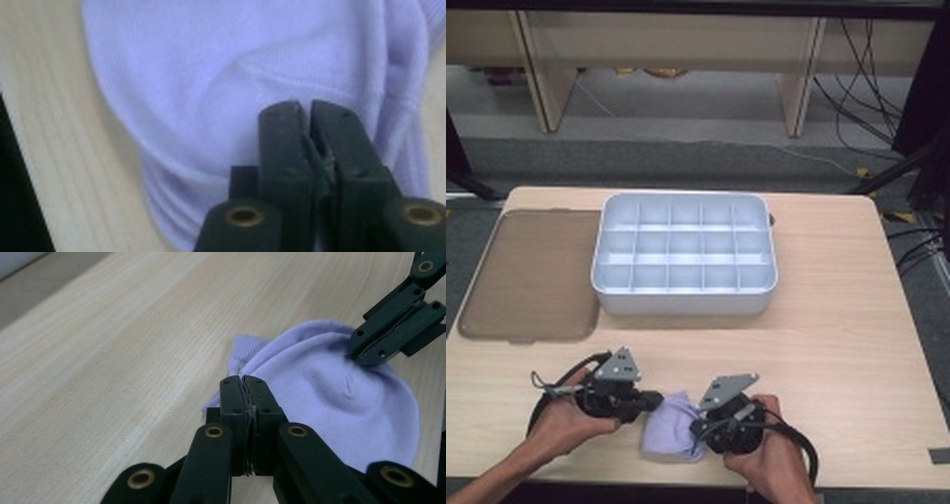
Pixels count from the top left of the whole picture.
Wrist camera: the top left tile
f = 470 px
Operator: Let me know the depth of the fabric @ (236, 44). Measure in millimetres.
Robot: 115 millimetres or so.
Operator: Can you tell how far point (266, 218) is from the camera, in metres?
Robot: Approximately 0.065 metres.
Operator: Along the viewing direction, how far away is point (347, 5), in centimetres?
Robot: Point (347, 5) sits about 12.5 centimetres away.
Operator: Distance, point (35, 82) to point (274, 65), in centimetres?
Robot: roughly 8.0 centimetres
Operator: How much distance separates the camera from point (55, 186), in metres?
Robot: About 0.136 metres from the camera.
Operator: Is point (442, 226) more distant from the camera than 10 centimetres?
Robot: no
